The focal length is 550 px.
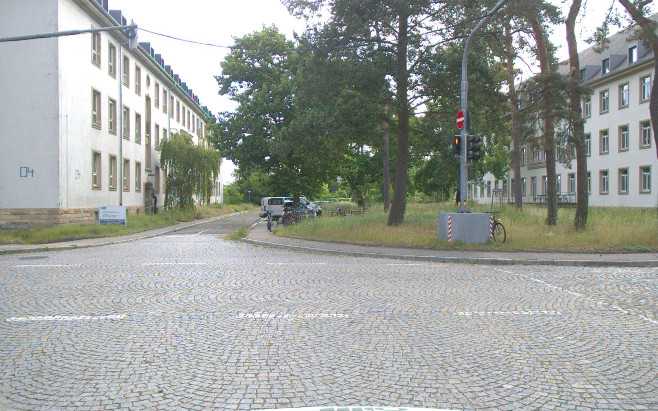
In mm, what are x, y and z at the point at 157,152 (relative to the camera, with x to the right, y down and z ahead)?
(-15173, -4073, 47396)

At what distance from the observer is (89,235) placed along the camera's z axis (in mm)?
24628

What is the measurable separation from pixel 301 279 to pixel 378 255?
601 centimetres

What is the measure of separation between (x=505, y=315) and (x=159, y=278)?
6738 millimetres

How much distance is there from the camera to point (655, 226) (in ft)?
59.8

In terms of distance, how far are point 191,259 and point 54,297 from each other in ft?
20.3

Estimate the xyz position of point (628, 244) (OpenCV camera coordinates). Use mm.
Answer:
(8810, 1195, 16605)

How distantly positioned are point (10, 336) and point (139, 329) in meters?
1.43

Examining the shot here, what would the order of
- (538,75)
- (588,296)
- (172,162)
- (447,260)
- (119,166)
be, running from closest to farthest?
(588,296)
(447,260)
(538,75)
(119,166)
(172,162)

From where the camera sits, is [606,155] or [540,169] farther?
[540,169]

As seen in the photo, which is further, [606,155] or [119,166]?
[606,155]

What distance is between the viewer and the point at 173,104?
54.0 m

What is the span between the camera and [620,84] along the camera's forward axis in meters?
47.9

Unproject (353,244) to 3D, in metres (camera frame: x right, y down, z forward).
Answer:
(0.67, 1.38, 19.09)

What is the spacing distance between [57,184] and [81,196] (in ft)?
9.25

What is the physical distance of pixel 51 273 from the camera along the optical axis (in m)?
11.9

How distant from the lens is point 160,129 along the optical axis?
48795mm

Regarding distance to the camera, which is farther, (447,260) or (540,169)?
(540,169)

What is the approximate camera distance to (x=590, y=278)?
10934 millimetres

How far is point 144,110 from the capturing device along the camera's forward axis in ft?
143

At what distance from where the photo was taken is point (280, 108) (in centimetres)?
3417

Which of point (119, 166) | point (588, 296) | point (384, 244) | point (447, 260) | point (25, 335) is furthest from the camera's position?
point (119, 166)

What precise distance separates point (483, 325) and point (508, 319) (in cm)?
47
